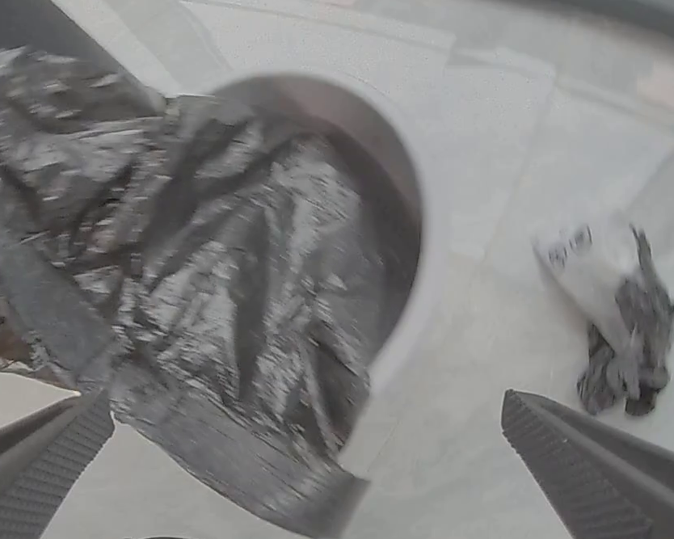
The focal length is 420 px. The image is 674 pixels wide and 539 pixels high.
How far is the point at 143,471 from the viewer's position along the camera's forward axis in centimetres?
45.8

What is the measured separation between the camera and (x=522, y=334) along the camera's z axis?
40.5 centimetres

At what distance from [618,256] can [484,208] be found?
0.15m

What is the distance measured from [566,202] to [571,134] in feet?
0.27

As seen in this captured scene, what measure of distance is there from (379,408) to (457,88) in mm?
374

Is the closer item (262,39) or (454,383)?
(454,383)

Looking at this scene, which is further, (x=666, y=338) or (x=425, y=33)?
(x=425, y=33)

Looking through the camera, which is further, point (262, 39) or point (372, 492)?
point (262, 39)

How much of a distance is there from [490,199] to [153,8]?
2.292ft

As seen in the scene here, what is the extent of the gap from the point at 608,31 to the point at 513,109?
180mm

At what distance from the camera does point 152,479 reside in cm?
45.3

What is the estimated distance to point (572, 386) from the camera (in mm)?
381

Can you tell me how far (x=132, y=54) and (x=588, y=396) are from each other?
32.59 inches

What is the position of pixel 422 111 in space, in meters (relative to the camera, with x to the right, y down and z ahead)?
(0.105, -0.185, 0.474)

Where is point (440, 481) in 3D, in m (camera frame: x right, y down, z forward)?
(0.102, 0.208, 0.394)

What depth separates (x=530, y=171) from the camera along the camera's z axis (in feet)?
1.41

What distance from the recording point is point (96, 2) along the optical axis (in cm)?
72.1

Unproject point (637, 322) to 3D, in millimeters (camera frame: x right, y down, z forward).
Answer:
(249, 53, 313)

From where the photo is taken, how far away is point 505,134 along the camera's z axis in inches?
17.47

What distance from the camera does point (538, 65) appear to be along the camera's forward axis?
0.45 metres

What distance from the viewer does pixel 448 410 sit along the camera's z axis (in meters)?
0.41
